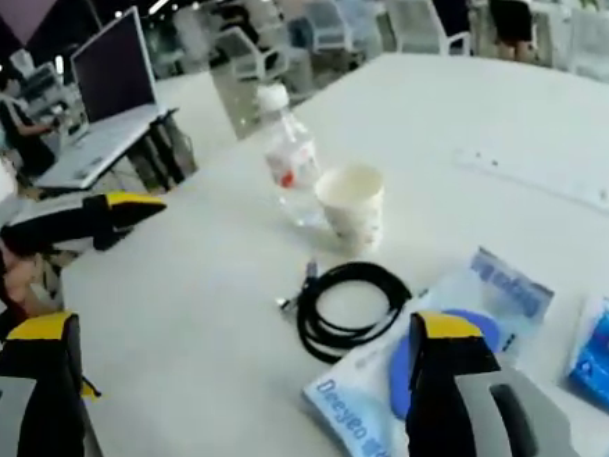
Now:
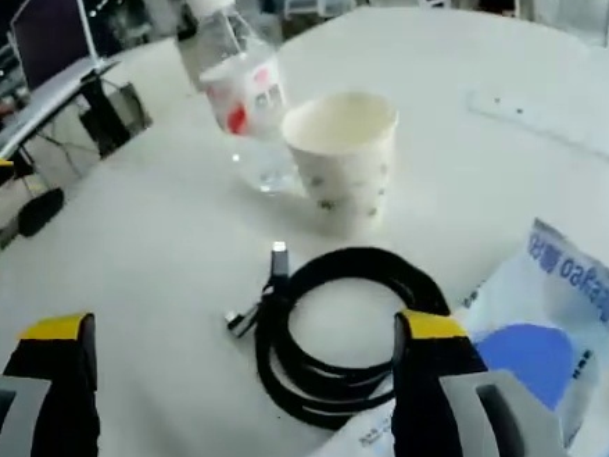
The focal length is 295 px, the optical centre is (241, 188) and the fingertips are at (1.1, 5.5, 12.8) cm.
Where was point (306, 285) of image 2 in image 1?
[327, 284]
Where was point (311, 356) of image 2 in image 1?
[329, 323]
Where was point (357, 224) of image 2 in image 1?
[358, 247]
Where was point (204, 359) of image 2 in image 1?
[262, 326]
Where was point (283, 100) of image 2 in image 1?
[316, 166]
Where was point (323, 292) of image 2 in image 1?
[337, 288]
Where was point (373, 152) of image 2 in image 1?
[368, 206]
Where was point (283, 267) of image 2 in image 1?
[314, 273]
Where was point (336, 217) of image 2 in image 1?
[345, 243]
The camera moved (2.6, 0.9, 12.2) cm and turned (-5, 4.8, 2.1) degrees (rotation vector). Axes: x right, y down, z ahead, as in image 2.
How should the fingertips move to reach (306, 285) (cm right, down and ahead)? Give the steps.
Match in image 1: (327, 284)
Lens distortion: too large to triangulate
Estimated depth ≈ 16.8 cm
Right of the camera ≈ 3.9 cm
Down from the camera ≈ 5.8 cm
Offset = (right, down, depth) - fingertips = (3.9, 5.8, 16.8) - (1.1, 5.5, 12.8) = (2.8, 0.3, 4.0) cm
Between the fingers? no
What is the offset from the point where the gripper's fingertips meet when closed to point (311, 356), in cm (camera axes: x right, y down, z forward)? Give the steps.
Match in image 1: (329, 323)
Lens distortion: large, but it has little effect on this depth
Without the rotation = (329, 323) rotated by (5, -4.8, -2.1) degrees = (304, 288)
Disparity in y = 288 - 356 = -68 px
Pixels from centre = 288 - 188 = 100 px
Depth = (focal length * move down - pixels from centre * move ahead) / disparity = (295 * 0.9 - 100 * 12.2) / (-68) = (265.5 - 1220) / (-68) = -954.5 / (-68) = 14.0 cm
Right of the camera ≈ 3.8 cm
Down from the camera ≈ 9.2 cm
Offset = (right, down, depth) - fingertips = (3.8, 9.2, 14.0) - (1.1, 5.5, 12.8) = (2.7, 3.7, 1.2) cm
Between the fingers? no
